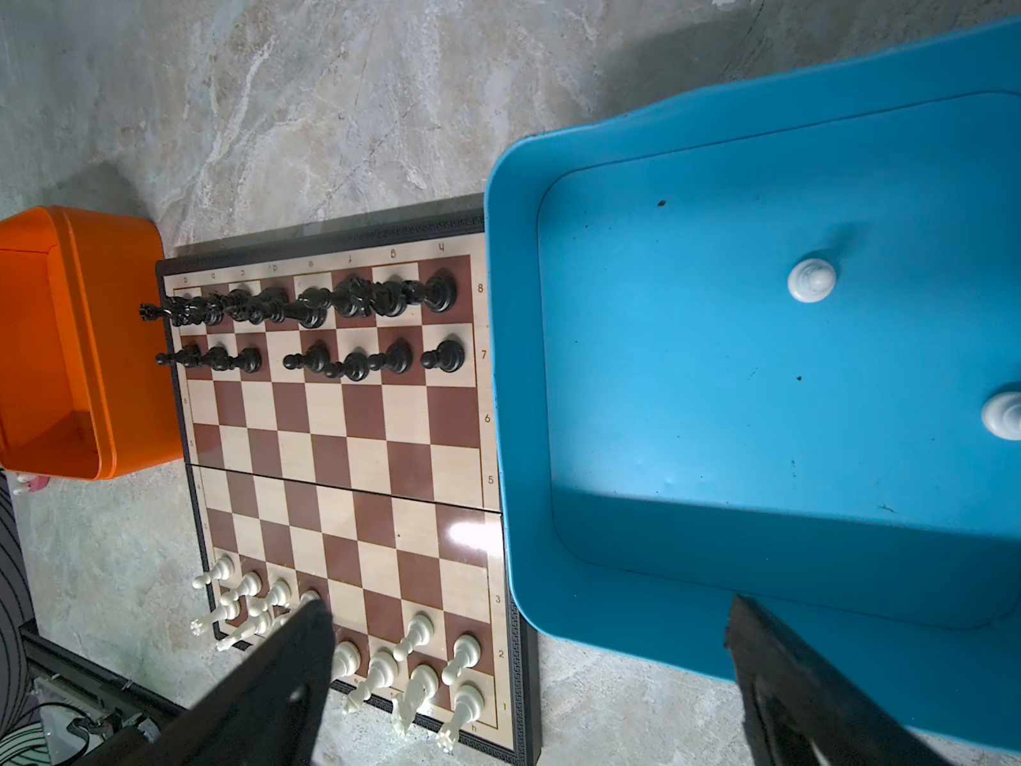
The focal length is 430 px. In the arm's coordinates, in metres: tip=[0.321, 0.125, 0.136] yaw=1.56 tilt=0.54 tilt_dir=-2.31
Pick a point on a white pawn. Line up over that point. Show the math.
White pawn: pixel (424, 682)
Spot straight below the gripper: (628, 458)
Gap right in the picture ≈ -0.114 m
Gap up in the picture ≈ -0.137 m
Picture right, in the arm's axes = (cos(yaw), sin(yaw)) = (cos(1.56), sin(1.56)) = (0.011, 1.000)
Picture up, in the arm's axes = (-sin(yaw), cos(yaw)) = (-1.000, 0.011)
Move = gap right * picture right + gap up * picture up = -0.114 * (0.011, 1.000) + (-0.137) * (-1.000, 0.011) = (0.136, -0.116) m
New position = tip + move = (0.321, 0.125) + (0.136, -0.116) = (0.457, 0.009) m
Distance to move = sqrt(0.136^2 + (-0.116)^2) = 0.179 m
Lined up to begin with (within 0.02 m)? 0.179 >= 0.02, so no
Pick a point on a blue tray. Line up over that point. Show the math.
Blue tray: pixel (743, 440)
Spot straight below the gripper: (628, 458)
Gap right in the picture ≈ 0.049 m
Gap up in the picture ≈ 0.014 m
Picture right, in the arm's axes = (cos(yaw), sin(yaw)) = (cos(1.56), sin(1.56)) = (0.011, 1.000)
Picture up, in the arm's axes = (-sin(yaw), cos(yaw)) = (-1.000, 0.011)
Move = gap right * picture right + gap up * picture up = 0.049 * (0.011, 1.000) + 0.014 * (-1.000, 0.011) = (-0.013, 0.049) m
New position = tip + move = (0.321, 0.125) + (-0.013, 0.049) = (0.308, 0.174) m
Distance to move = sqrt((-0.013)^2 + 0.049^2) = 0.051 m
Lined up to begin with (within 0.02 m)? 0.051 >= 0.02, so no
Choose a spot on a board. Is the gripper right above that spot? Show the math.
Board: pixel (342, 477)
Spot straight below the gripper: (628, 458)
Gap right in the picture ≈ -0.174 m
Gap up in the picture ≈ -0.029 m
Picture right, in the arm's axes = (cos(yaw), sin(yaw)) = (cos(1.56), sin(1.56)) = (0.011, 1.000)
Picture up, in the arm's axes = (-sin(yaw), cos(yaw)) = (-1.000, 0.011)
Move = gap right * picture right + gap up * picture up = -0.174 * (0.011, 1.000) + (-0.029) * (-1.000, 0.011) = (0.027, -0.174) m
New position = tip + move = (0.321, 0.125) + (0.027, -0.174) = (0.348, -0.049) m
Distance to move = sqrt(0.027^2 + (-0.174)^2) = 0.176 m
Lined up (within 0.02 m)? 0.176 >= 0.02, so no
